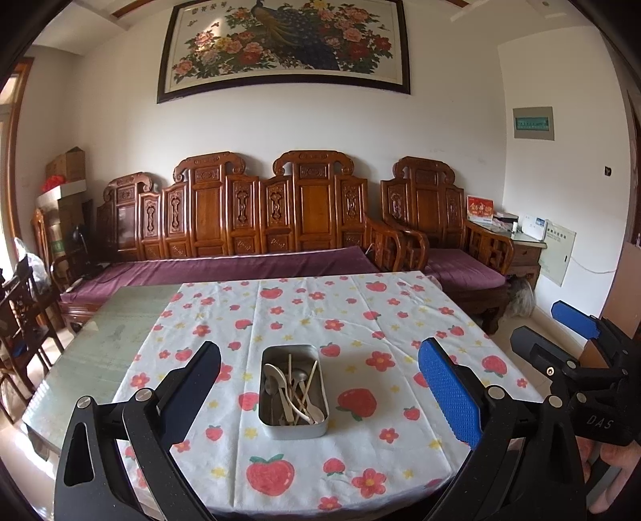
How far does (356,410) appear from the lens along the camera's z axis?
1.396 feet

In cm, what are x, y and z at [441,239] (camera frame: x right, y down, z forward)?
(89.0, -24.4, 164.7)

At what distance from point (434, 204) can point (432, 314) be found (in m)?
1.175

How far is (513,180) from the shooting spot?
1556 mm

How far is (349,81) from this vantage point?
127.4 centimetres

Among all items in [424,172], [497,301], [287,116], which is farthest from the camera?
[424,172]

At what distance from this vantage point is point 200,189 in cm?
141.9

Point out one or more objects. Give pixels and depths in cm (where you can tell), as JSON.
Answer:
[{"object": "wooden chair", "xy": [20, 313]}, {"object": "strawberry-print tablecloth", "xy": [361, 321], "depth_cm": 70.4}, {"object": "glass-topped table", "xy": [104, 345]}, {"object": "rectangular metal tin", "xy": [293, 429], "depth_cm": 34.5}, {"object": "carved wooden sofa", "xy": [248, 225], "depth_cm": 150.3}]

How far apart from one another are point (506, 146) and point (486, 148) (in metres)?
0.292

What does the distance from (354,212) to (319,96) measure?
833mm

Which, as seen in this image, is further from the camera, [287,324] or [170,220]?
[170,220]

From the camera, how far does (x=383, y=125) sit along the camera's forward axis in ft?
4.714

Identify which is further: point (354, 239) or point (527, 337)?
point (354, 239)

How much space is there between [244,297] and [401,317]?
52.2 centimetres

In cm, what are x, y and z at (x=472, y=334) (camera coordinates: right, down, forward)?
(45.4, 18.4, 61.5)

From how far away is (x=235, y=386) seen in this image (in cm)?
47.4

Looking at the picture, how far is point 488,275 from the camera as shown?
3.879 ft

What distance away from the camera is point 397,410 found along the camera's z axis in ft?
1.370
